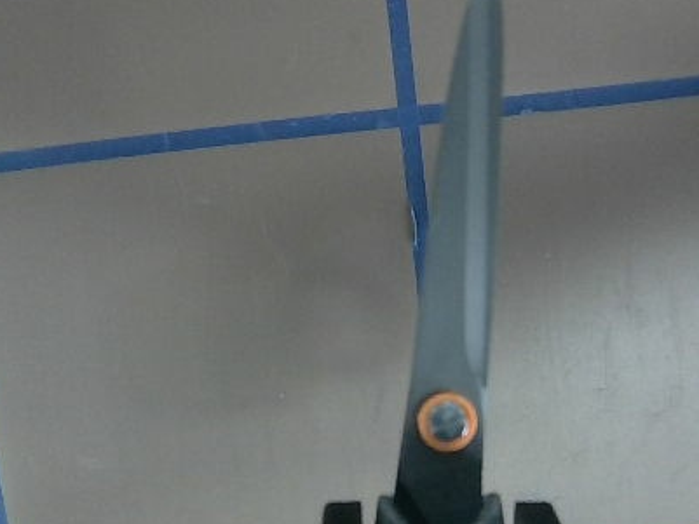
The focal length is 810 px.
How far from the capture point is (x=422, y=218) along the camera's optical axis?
418 millimetres

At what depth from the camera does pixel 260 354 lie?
421 millimetres

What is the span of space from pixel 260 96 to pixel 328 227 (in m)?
0.074

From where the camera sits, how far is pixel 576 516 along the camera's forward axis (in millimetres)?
422

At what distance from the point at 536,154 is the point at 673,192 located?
75mm

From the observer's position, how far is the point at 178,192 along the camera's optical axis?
417 millimetres

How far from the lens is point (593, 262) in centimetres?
41.7

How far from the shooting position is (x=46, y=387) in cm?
42.2

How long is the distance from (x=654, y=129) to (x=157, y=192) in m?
0.256

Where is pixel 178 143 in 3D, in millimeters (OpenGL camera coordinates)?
(-86, 60, -416)

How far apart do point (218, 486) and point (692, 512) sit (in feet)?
0.839

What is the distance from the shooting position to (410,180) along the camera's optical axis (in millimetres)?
417

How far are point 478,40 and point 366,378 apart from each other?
0.912ft

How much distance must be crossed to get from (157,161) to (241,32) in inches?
3.03

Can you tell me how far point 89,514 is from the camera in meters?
0.425

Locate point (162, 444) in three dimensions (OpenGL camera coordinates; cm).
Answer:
(-9.8, -9.7, -42.3)

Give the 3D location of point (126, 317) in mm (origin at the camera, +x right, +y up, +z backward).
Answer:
(-115, -29, -420)

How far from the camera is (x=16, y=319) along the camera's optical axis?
0.421 m
